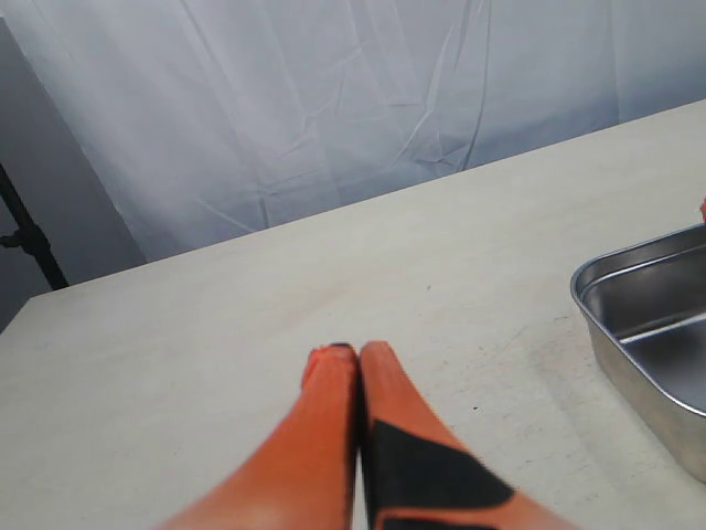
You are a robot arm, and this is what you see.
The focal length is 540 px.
Estimate how far the surface at x=290, y=73 lies from the surface at x=530, y=75 in the physical scene. Use a full sentence.
Answer:
As the crow flies, the surface at x=530, y=75 to the surface at x=290, y=73 is 12.2 inches.
What's the depth of the surface at x=530, y=75 in this frame? Use a full sentence.
Answer:
The range from the camera to the surface at x=530, y=75 is 28.0 inches.
Tell me if the surface at x=387, y=236 is nearer to the camera than 10 inches. True or false?
Answer:
False
Which would the camera see as farther away: the surface at x=602, y=243 or the surface at x=301, y=184? Use a full sentence.
Answer:
As for the surface at x=602, y=243 and the surface at x=301, y=184, the farther away is the surface at x=301, y=184.
Report the depth value at the surface at x=99, y=462. Use a full sentence.
Answer:
The camera's distance to the surface at x=99, y=462 comes out to 16.2 inches.
distance from camera to the surface at x=290, y=73? Use a full sentence.
Answer:
In this image, the depth of the surface at x=290, y=73 is roughly 26.9 inches.
